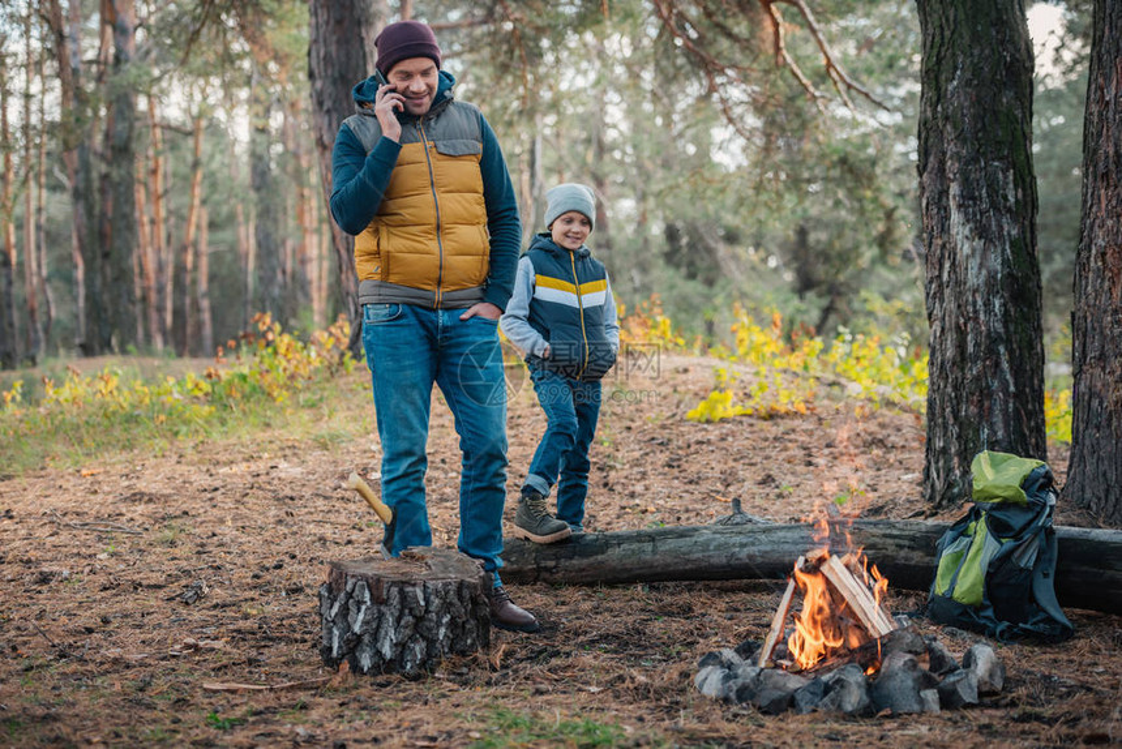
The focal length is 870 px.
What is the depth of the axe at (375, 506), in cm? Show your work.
Endpoints: (350, 473), (391, 556)
Physical size ~ 36.5 cm
Apparent size = sqrt((391 - 350)**2 + (556 - 473)**2) = 93 px
Depth = focal length * physical size / apparent size = 870 * 36.5 / 93 = 341.5 cm
